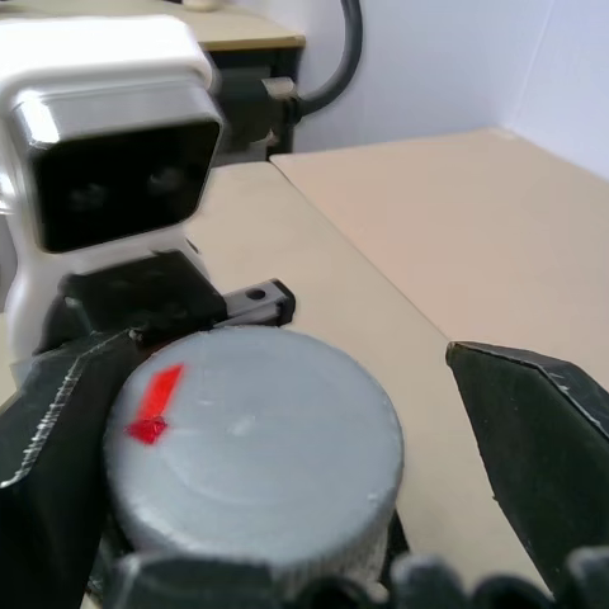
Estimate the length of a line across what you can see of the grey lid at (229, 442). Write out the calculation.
Real size: about 4.5 cm
Edge pixels: (110, 419), (400, 477)
Size in the image = sqrt((400 - 110)^2 + (477 - 419)^2) = 296 px
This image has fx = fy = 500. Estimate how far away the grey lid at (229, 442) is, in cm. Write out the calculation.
Depth = focal length * real size / size in the image = 500 * 4.5 / 296 = 7.6 cm
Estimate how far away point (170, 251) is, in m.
0.142
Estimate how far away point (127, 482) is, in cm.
7.0
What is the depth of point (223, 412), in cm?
8.3
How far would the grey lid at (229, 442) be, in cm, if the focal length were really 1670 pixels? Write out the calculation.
Depth = focal length * real size / size in the image = 1670 * 4.5 / 296 = 25.4 cm
